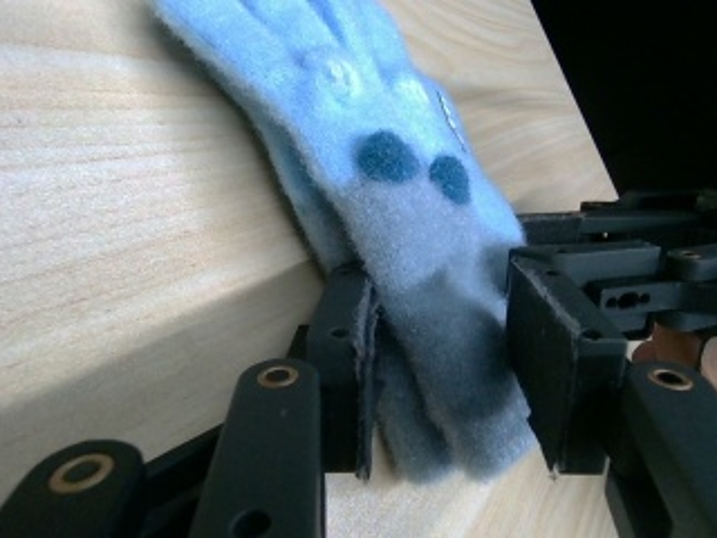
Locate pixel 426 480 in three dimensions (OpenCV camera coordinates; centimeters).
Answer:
(1.5, 4.6, 10.4)

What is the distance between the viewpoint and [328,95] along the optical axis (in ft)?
0.332

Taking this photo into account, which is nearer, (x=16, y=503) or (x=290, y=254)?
(x=16, y=503)

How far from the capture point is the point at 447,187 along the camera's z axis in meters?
0.110

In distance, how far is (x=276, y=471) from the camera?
4.9 cm

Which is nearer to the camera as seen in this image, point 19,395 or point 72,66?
point 19,395

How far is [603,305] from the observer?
0.114 m

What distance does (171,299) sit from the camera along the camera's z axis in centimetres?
8.5

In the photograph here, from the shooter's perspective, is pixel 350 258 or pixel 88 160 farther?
pixel 350 258

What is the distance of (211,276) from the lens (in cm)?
9.2

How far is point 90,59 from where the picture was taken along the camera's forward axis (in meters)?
0.090

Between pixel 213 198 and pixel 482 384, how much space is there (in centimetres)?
6.3

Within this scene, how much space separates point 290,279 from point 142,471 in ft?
0.186

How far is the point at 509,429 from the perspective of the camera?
3.60 inches

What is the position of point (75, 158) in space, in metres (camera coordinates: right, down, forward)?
(-0.045, -0.018, 0.082)

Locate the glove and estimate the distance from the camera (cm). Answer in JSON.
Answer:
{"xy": [397, 169], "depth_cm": 10.4}

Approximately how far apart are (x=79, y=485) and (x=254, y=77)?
76mm

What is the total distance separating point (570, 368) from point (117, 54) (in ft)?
0.313
